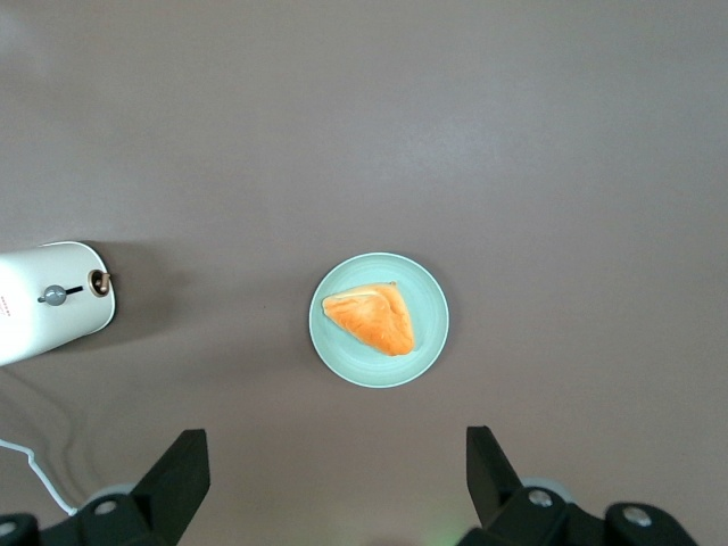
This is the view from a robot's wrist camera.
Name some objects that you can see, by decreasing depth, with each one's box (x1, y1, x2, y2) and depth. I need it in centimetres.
- light green plate: [309, 253, 449, 388], 64.6 cm
- triangular bread slice: [323, 282, 415, 356], 60.1 cm
- white appliance: [0, 241, 115, 366], 50.1 cm

